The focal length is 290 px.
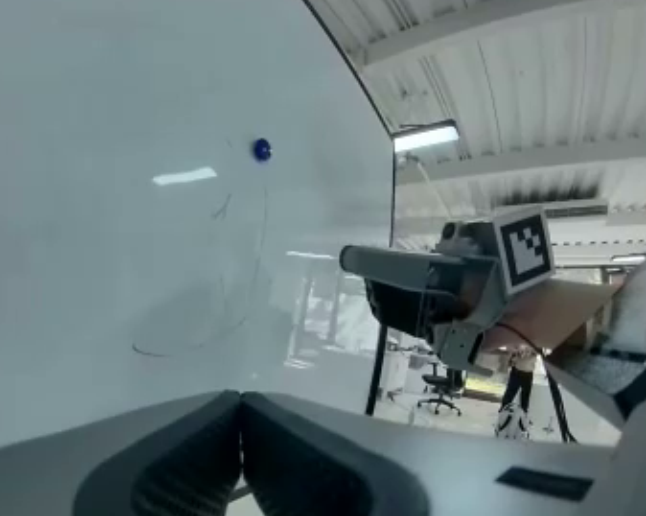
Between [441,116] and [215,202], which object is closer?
[215,202]

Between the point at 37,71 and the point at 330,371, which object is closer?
the point at 37,71

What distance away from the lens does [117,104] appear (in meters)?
0.206

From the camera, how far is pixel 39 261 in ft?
0.519

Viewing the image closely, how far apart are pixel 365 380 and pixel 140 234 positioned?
769mm

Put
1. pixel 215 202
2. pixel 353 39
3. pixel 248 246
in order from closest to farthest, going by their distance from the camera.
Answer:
pixel 215 202, pixel 248 246, pixel 353 39

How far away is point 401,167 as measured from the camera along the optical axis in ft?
12.139

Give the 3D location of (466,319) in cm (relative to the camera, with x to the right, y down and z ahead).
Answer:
(12.6, 5.3, 25.0)

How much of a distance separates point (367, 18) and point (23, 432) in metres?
2.484

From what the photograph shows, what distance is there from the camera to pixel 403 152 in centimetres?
276.1

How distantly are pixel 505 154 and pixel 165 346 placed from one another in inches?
146.32

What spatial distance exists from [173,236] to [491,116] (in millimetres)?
3115

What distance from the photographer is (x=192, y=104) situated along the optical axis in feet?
0.938

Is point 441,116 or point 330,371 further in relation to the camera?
point 441,116

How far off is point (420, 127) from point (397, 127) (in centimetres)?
40.8

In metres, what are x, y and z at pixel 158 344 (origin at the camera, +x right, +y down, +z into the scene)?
(-0.169, 0.095, 0.265)

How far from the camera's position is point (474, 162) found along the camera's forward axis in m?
3.198

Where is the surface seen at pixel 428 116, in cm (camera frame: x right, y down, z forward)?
(106.5, -133.7, 265.4)

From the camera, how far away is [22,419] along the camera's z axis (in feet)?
0.458

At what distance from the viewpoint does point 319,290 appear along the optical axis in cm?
57.0

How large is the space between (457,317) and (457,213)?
5045 mm

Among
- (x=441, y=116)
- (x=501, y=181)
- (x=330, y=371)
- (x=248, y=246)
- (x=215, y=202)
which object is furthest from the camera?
(x=501, y=181)

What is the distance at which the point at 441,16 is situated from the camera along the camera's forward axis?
162.4 cm
